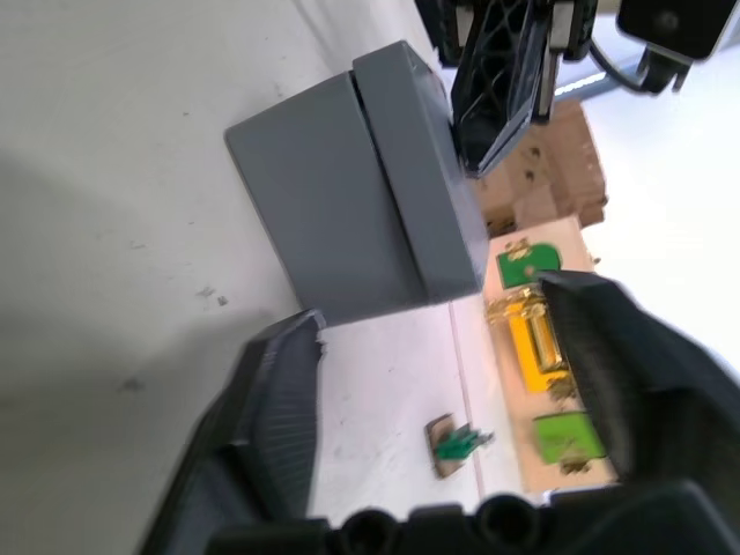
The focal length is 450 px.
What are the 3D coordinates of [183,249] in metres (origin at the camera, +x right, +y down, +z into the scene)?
(-0.045, -0.007, 0.108)

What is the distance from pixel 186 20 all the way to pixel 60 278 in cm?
9.0

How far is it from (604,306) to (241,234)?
0.096m

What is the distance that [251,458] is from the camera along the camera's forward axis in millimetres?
67

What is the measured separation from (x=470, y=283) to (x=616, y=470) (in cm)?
6.4

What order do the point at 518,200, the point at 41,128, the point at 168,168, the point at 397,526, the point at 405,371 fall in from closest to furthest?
the point at 397,526 < the point at 41,128 < the point at 168,168 < the point at 405,371 < the point at 518,200

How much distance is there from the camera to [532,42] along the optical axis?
0.162 metres

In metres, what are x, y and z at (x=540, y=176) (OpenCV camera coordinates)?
(0.238, -0.146, 0.645)

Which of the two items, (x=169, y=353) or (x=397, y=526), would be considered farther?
(x=169, y=353)

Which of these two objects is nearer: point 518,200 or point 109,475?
point 109,475

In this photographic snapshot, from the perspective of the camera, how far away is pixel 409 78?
115 millimetres

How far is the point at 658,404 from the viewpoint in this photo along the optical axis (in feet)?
0.214

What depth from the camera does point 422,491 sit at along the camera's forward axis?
207 mm

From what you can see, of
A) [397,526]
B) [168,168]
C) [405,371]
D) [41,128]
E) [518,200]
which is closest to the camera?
[397,526]

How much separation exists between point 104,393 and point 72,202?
36mm

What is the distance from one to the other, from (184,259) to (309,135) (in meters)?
0.048

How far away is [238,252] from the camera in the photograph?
5.05 inches

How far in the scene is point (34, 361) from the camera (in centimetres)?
7.4

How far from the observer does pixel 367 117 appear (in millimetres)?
122

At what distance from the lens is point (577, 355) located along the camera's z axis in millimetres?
85

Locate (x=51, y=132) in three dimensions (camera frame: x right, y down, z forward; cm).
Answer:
(-6.1, -2.8, 8.5)
